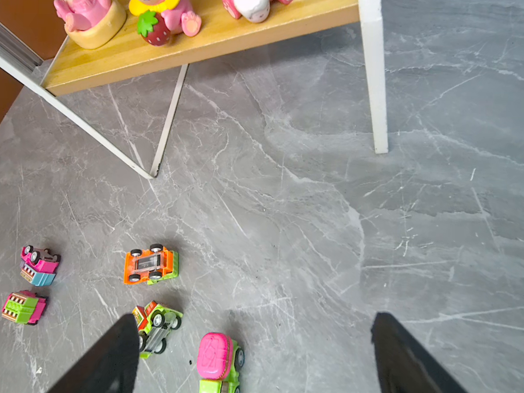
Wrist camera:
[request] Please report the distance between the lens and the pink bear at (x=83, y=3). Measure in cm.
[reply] Roughly 25.1 centimeters.
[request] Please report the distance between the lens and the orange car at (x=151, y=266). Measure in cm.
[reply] Roughly 30.3 centimeters.
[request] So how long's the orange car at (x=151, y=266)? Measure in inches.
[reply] 2.1 inches.
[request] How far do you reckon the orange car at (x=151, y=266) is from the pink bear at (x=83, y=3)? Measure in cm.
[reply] Somewhere around 23.4 centimeters.
